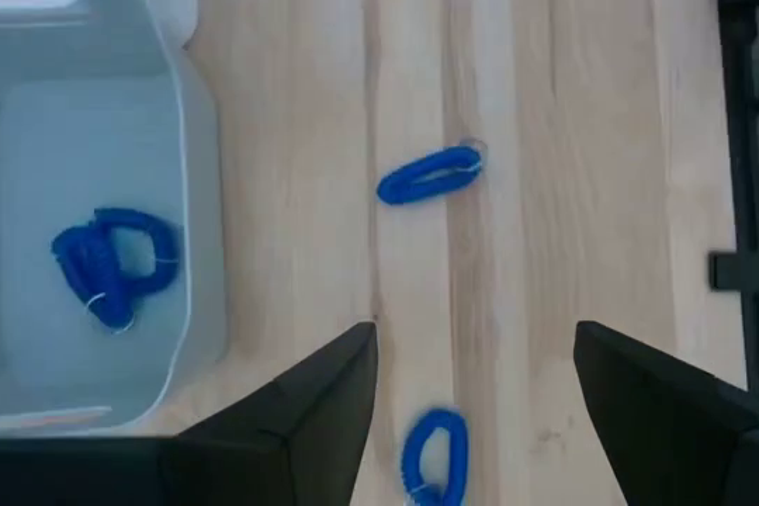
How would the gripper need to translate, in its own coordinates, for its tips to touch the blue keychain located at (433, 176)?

Left 0 in, up 0 in and forward 7 in

